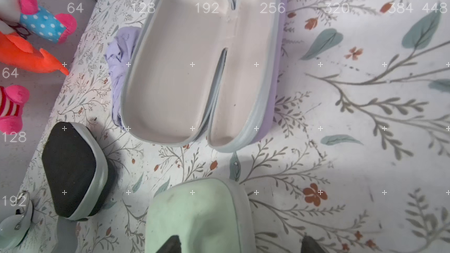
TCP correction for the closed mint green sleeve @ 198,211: Left by 2.7cm, up by 0.4cm
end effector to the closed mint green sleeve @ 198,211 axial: 2.0cm
